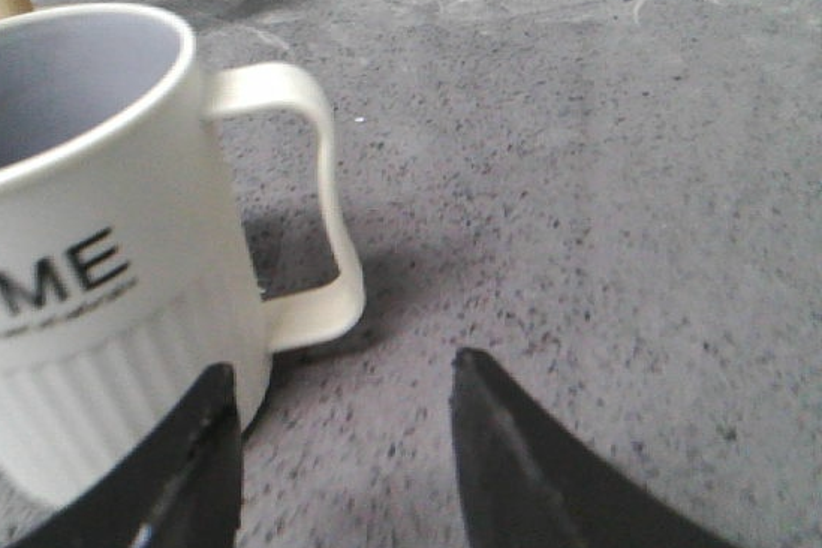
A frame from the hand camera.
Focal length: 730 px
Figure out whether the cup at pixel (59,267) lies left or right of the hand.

left

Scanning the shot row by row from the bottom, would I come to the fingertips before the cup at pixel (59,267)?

yes

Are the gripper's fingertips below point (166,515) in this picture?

no

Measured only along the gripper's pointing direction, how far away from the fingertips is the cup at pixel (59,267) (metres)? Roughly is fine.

roughly 0.02 m

